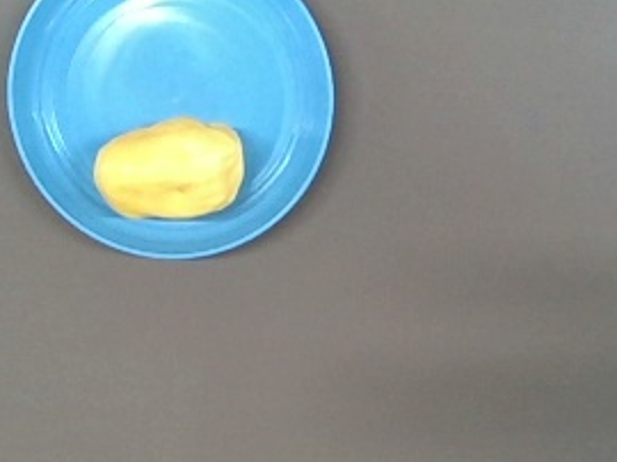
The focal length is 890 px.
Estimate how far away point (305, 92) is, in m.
0.55
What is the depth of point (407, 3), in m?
0.56
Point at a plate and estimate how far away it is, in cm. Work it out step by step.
Location: (165, 24)
Opposite edges: (7, 94), (332, 94)
Size in pixels = 332 − 7 = 325 px
True size ≈ 19.9 cm
Depth = focal length × true size / size in pixels = 890 × 19.9 / 325 = 54.5 cm
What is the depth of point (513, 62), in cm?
56.6
